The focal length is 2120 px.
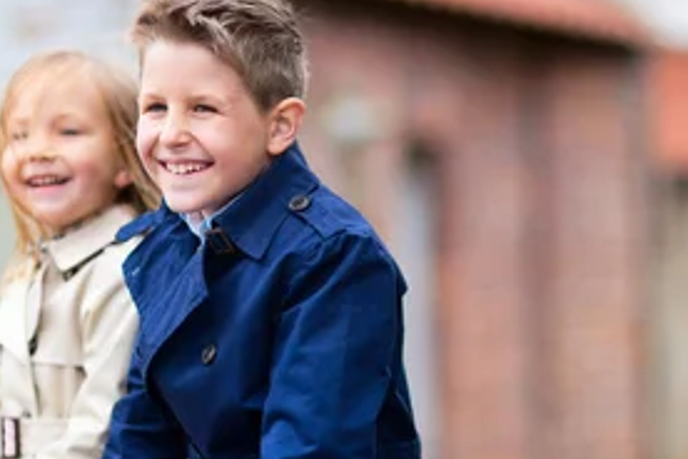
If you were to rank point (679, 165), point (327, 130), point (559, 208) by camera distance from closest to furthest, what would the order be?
point (327, 130) → point (559, 208) → point (679, 165)

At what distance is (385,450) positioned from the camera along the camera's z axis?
303 cm

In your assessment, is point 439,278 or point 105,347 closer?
point 105,347

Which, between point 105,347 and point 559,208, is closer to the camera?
point 105,347

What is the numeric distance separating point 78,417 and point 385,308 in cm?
60

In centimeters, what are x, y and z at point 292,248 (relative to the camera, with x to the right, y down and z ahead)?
(-7, 3, 296)

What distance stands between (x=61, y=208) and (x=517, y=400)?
9.86 meters

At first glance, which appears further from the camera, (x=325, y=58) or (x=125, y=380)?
(x=325, y=58)

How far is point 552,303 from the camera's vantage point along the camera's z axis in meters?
13.4

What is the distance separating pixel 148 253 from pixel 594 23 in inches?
397

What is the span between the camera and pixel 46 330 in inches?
134

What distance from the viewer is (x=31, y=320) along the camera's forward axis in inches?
133

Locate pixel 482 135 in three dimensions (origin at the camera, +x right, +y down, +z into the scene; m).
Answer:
(0.84, -0.57, 12.95)

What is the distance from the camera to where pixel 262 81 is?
9.94 ft

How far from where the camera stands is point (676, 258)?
19461 mm

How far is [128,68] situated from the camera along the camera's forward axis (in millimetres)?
3519

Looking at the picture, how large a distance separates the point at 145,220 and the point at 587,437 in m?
10.6

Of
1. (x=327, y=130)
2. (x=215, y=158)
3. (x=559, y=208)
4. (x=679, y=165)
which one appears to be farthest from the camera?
(x=679, y=165)

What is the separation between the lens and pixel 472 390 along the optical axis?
12.7 metres

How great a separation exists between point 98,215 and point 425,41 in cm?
886

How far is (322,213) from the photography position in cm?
301

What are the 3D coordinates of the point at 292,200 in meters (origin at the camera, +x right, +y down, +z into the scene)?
(-0.07, -0.04, 3.03)

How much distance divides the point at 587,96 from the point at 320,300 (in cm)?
1085
